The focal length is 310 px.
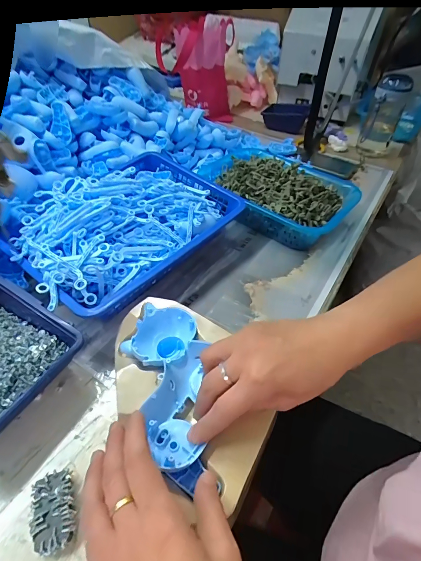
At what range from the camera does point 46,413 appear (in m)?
0.313

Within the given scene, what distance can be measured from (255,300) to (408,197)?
0.963m

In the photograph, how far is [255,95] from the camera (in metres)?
1.055

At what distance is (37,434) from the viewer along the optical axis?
29.9cm

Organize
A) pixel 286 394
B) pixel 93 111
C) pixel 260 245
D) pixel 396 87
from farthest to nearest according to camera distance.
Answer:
pixel 396 87
pixel 93 111
pixel 260 245
pixel 286 394

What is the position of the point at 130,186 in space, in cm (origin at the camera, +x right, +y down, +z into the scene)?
(-11.2, -13.3, 43.6)

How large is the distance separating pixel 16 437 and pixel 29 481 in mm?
45

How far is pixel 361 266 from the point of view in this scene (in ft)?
4.127

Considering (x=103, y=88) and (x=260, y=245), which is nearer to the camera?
(x=260, y=245)

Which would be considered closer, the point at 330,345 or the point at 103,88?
the point at 330,345

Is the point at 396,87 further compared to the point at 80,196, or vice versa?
the point at 396,87

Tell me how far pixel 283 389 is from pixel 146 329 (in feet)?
0.543

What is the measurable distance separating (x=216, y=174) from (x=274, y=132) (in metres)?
0.412

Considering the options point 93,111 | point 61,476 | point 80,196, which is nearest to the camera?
point 61,476

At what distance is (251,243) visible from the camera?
51.6cm

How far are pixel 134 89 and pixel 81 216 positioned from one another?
0.395 metres

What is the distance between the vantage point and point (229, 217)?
454mm

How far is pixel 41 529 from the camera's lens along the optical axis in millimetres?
241

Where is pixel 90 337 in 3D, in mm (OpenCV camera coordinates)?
(-146, 70, 380)

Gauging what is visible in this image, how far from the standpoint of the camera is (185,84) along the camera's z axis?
3.088 feet

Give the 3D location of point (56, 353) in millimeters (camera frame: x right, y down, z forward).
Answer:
(-162, 77, 325)

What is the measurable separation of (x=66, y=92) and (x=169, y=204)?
36.4 cm

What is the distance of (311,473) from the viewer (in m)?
0.379
